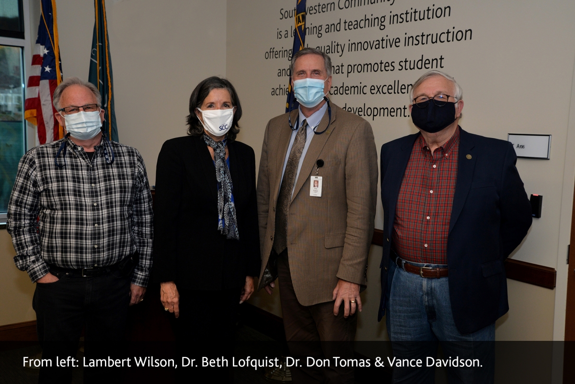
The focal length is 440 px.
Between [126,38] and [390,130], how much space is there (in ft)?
7.67

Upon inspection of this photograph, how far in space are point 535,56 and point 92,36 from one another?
9.86 feet

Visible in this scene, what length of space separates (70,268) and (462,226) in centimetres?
168

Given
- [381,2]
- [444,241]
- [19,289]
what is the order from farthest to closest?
[19,289] → [381,2] → [444,241]

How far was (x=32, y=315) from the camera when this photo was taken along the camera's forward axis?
134 inches

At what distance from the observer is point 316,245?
6.60 ft

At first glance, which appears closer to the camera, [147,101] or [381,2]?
[381,2]

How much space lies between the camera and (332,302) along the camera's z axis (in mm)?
2064

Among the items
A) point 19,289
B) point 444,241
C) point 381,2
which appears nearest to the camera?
point 444,241

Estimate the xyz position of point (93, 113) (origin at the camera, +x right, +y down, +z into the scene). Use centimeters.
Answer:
(-89, -36, 203)

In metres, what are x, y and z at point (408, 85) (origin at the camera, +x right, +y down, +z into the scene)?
(0.70, -0.62, 2.57)

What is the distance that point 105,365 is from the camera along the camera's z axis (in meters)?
2.11

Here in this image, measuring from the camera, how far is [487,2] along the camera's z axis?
222cm

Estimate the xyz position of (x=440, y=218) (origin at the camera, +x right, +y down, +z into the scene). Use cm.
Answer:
(62, 11, 180)

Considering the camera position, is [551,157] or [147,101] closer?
[551,157]

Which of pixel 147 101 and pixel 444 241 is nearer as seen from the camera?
pixel 444 241

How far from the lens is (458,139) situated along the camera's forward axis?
1871mm

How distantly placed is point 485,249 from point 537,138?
653 mm

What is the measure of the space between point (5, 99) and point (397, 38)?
289 centimetres

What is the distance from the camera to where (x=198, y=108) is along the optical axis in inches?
79.4

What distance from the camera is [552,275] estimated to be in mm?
2027

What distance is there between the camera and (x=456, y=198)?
176 centimetres

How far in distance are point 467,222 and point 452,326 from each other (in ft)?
1.42
